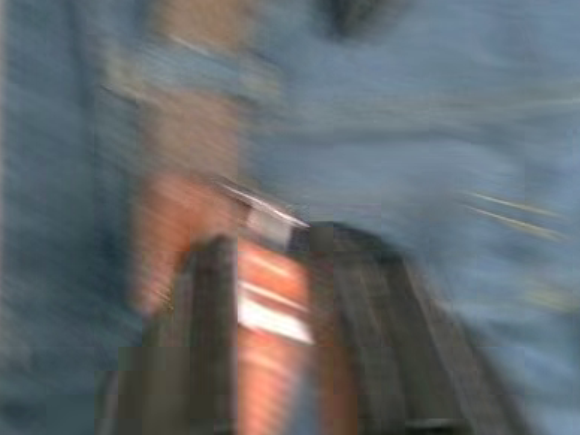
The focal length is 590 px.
Could you estimate how far the surface at (39, 287) is from the camera in millimetres? Format: JSON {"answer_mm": 148}
For the surface at (422, 293) and the surface at (57, 192), whose distance to the camera is larger? Format: JSON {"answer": "surface at (57, 192)"}
I wonder if the surface at (307, 174) is further away from the camera than the surface at (23, 124). Format: JSON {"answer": true}
The surface at (84, 5) from the surface at (39, 287), distance in millimetres? Format: JSON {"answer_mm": 80}
Length of the straight line joining the surface at (307, 174) and the surface at (23, 124) in millimetres? Format: JSON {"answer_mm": 84}
Under 310 millimeters from the camera, the surface at (84, 5)? Format: JSON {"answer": true}
